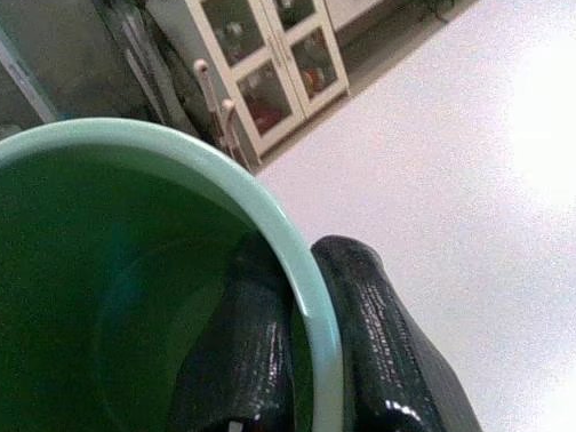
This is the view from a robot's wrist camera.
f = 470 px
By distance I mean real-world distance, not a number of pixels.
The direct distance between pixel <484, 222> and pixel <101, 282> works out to 34 centimeters.
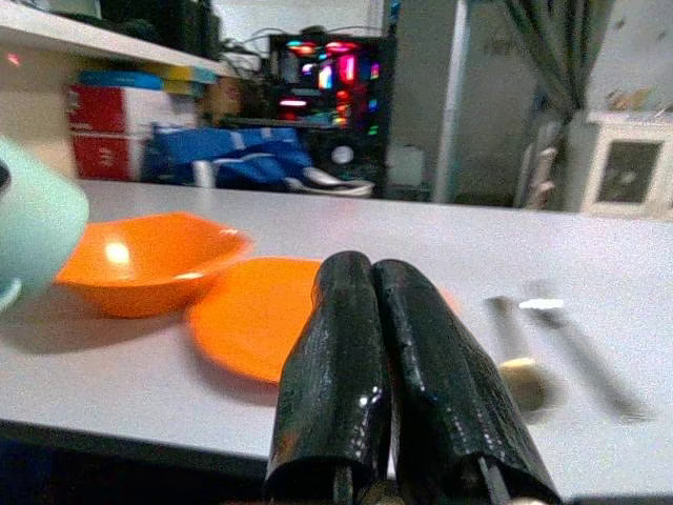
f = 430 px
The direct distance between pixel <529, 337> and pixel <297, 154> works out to 69 centimeters.
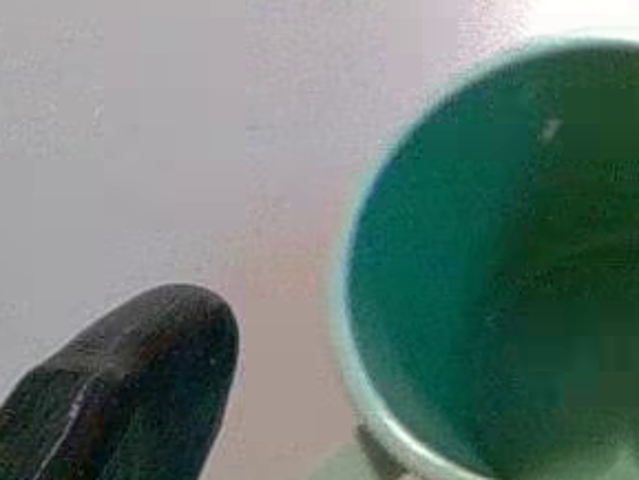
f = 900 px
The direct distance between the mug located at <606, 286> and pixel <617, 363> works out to 2 centimeters.
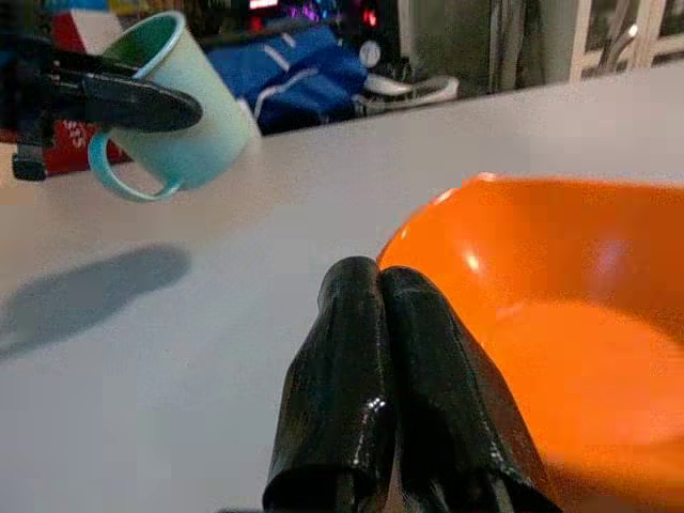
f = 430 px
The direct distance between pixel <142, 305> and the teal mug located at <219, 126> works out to 14 centimeters.
